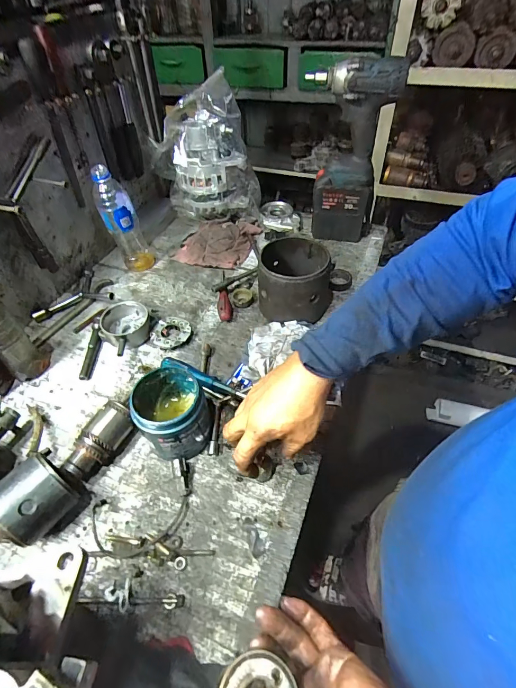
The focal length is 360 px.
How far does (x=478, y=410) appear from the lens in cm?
142.1

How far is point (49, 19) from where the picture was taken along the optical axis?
0.537 metres

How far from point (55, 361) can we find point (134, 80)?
58.0cm

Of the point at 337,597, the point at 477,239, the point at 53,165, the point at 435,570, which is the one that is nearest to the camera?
the point at 435,570

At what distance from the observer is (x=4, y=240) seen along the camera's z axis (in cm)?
57.8

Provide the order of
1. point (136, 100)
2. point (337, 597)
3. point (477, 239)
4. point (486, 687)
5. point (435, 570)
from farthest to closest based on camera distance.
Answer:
point (337, 597) → point (136, 100) → point (477, 239) → point (435, 570) → point (486, 687)

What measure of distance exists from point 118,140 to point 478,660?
89.5cm

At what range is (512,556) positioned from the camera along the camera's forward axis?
21.0 cm

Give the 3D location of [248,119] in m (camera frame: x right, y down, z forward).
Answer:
(-0.041, -0.955, 1.490)

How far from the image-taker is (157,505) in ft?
1.491

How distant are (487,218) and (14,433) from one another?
0.647m

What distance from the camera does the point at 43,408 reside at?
55.1cm

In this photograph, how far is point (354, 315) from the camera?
0.374m

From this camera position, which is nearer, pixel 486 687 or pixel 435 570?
pixel 486 687

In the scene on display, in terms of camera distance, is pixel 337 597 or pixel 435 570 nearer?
pixel 435 570

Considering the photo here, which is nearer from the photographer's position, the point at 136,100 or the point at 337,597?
the point at 136,100

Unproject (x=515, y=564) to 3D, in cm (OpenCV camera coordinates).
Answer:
(14.5, 12.4, 20.7)

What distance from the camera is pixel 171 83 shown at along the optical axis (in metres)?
1.389

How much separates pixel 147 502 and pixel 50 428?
0.649ft

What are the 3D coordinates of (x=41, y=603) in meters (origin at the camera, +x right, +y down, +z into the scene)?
(-0.163, 0.195, 0.271)

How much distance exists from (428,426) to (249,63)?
153.8 cm

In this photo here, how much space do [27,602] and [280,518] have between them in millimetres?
265

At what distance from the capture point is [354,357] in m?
0.368
